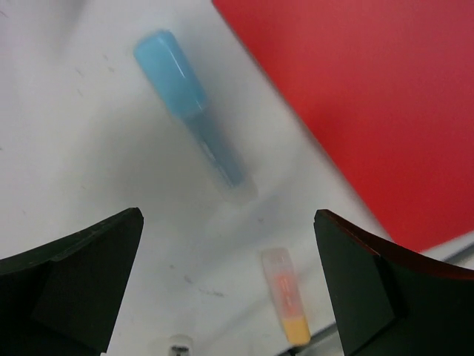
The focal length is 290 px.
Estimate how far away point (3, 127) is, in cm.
18.5
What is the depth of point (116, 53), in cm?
16.1
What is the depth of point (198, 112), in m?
0.174
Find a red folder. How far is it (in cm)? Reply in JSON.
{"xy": [375, 73], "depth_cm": 16.1}
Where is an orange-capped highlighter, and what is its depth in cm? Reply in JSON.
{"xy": [278, 270], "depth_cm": 23.8}
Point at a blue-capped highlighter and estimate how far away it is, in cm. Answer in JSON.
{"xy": [160, 57], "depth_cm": 15.5}
